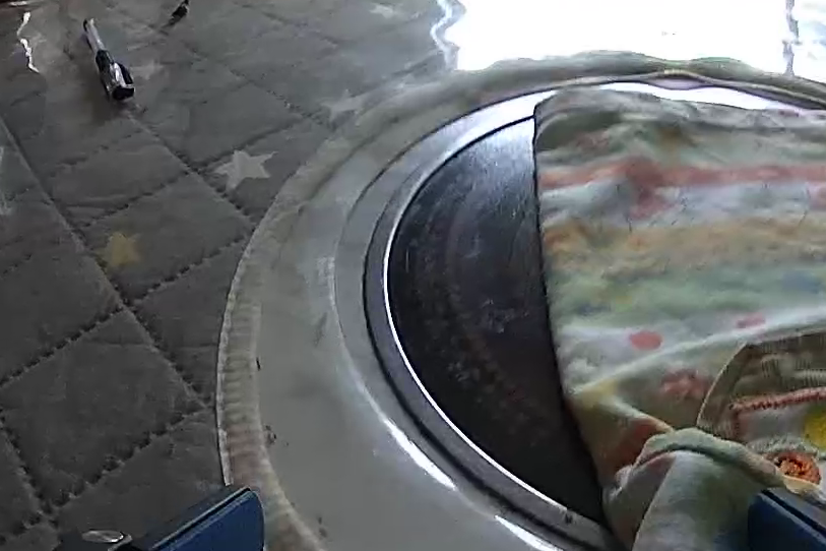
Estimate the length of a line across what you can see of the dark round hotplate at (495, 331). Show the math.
Actual size ≈ 4.4 cm
Endpoints: (400, 349), (548, 322)
Size in pixels = √((548 - 400)² + (349 - 322)²) = 150 px
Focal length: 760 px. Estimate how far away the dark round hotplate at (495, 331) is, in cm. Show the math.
Depth = focal length × actual size / size in pixels = 760 × 4.4 / 150 = 22.3 cm
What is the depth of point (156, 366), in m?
0.20
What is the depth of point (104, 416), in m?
0.19
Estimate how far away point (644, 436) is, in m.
0.18
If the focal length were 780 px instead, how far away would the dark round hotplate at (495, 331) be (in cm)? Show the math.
Depth = focal length × actual size / size in pixels = 780 × 4.4 / 150 = 22.9 cm
